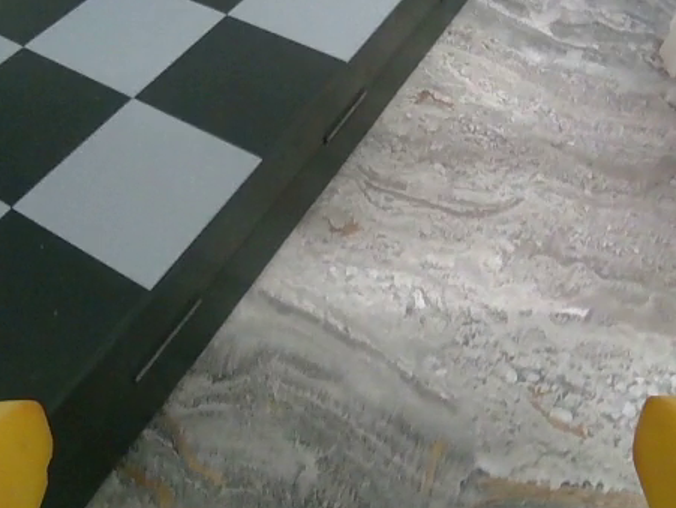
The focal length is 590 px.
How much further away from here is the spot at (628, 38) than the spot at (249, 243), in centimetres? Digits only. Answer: 7.7
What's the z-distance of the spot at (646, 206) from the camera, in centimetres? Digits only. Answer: 17.9
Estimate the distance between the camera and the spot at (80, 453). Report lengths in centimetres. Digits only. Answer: 11.8
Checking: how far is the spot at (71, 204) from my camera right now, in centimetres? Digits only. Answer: 12.8
